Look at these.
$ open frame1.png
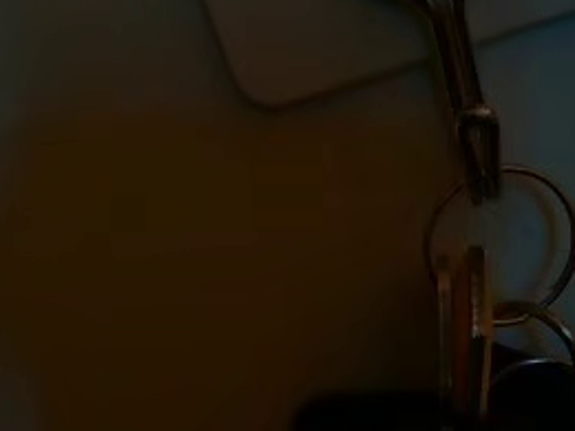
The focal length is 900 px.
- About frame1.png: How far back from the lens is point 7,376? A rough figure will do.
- 0.12 m
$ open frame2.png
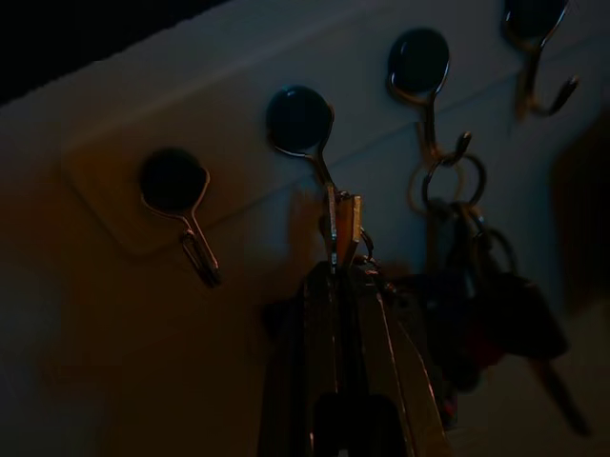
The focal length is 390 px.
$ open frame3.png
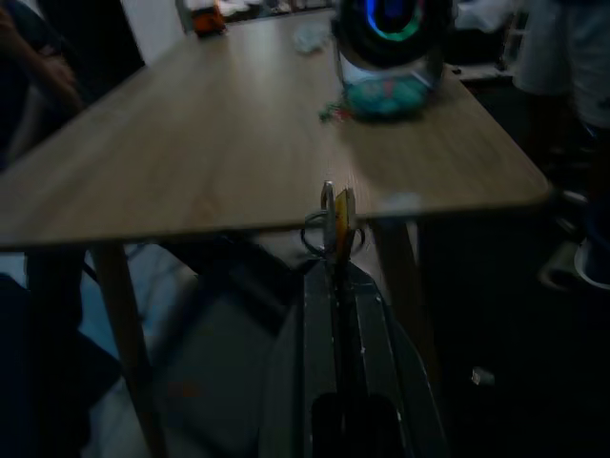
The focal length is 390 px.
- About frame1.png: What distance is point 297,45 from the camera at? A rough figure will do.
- 0.11 m
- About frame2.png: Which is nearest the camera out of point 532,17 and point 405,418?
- point 405,418
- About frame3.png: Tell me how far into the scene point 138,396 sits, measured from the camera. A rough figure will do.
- 0.73 m
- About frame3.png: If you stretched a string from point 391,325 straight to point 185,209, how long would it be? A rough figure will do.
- 0.31 m
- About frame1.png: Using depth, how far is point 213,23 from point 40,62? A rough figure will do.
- 0.02 m
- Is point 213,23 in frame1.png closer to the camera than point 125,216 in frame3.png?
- yes
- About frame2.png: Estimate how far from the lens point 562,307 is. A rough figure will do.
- 0.17 m
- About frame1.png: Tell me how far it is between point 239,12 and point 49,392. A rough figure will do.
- 0.05 m
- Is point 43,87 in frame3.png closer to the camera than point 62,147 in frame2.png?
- no
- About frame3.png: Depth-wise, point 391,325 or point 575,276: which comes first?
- point 391,325
